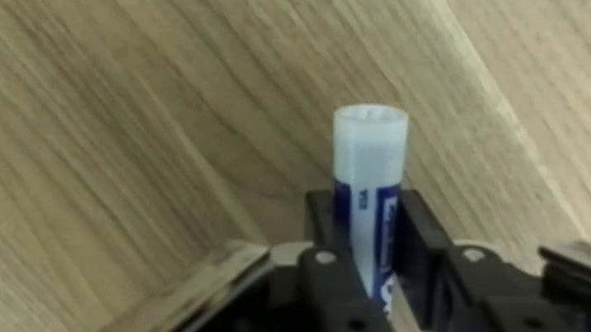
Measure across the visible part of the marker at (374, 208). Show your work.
True size ≈ 1.7 cm
Opposite edges: (333, 208), (397, 209)
Size in the image = √((397 − 333)² + (209 − 208)²) = 64 px
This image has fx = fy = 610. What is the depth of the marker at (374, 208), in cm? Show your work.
Depth = focal length × true size / size in the image = 610 × 1.7 / 64 = 16.2 cm
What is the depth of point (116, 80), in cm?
23.5
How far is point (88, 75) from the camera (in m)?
0.24
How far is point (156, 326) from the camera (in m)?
0.10
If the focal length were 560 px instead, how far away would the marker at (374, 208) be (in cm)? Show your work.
Depth = focal length × true size / size in the image = 560 × 1.7 / 64 = 14.9 cm
